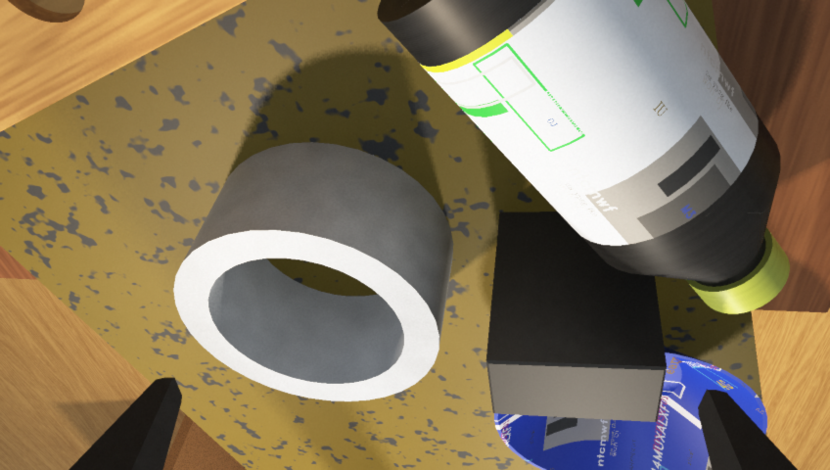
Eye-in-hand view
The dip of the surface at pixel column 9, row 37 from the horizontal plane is 0 deg.
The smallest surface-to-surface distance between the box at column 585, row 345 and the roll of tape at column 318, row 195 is 2.0 centimetres.
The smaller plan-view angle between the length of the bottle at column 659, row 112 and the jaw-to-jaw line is 49 deg.
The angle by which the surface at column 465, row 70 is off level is 24 deg.
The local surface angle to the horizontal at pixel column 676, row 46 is 58 deg.
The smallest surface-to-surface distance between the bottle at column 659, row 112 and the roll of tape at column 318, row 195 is 5.4 centimetres.
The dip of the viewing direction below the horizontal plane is 45 deg.
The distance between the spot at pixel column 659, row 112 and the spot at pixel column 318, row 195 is 11.8 centimetres.
